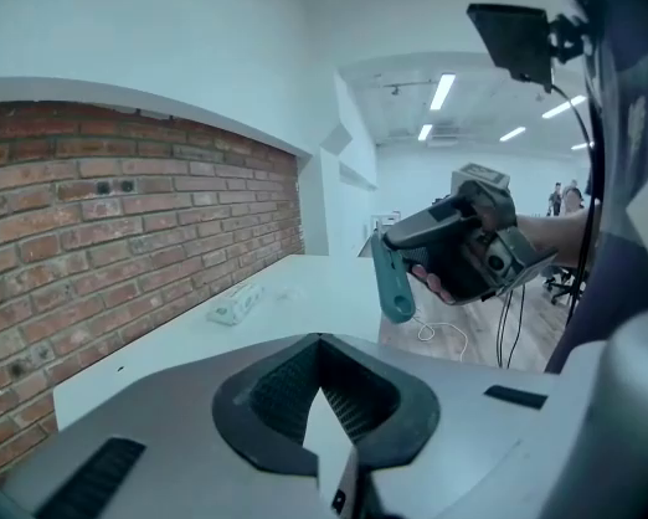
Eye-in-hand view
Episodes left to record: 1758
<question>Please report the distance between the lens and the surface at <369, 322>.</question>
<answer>About 48.0 cm.</answer>
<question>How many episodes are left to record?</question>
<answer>1758 episodes</answer>
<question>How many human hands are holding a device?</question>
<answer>One</answer>
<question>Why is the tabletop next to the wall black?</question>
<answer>The tabletop isn't black; it's white.</answer>
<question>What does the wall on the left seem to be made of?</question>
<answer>Red brick</answer>
